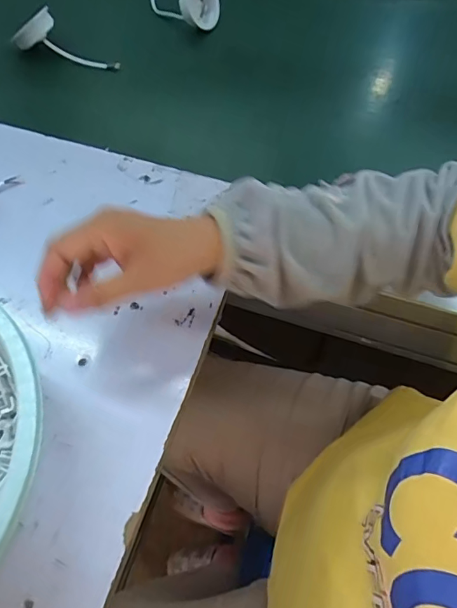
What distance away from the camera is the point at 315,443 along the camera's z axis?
529mm

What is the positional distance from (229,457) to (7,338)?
0.330 m

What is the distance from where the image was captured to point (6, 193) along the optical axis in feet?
1.524

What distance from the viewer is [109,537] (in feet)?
1.067

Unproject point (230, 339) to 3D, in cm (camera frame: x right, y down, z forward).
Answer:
(0.2, 5.3, 68.9)

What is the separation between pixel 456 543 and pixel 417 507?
0.080ft

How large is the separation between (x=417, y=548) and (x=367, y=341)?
36.8 centimetres

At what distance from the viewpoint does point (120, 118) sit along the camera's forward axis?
35.76 inches

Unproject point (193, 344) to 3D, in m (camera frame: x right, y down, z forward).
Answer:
(-0.030, 0.035, 0.391)

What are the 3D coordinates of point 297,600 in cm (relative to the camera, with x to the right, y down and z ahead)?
(5.4, 23.3, 36.9)

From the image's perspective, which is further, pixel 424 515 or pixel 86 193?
pixel 86 193

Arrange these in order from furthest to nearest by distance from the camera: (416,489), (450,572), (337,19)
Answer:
(337,19) > (416,489) > (450,572)

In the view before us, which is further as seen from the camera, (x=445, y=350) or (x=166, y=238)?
(x=445, y=350)

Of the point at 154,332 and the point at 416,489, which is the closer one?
the point at 416,489

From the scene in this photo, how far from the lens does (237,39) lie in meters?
0.985

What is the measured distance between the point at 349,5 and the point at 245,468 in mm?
767

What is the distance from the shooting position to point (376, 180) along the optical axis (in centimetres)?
34.6

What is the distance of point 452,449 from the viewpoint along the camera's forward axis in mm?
224

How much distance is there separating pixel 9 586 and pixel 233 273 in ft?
0.862

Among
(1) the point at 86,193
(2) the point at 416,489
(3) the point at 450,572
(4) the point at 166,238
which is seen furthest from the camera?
(1) the point at 86,193

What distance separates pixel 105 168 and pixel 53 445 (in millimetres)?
290

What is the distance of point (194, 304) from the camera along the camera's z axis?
41.0 cm

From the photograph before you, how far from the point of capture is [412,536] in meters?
0.224
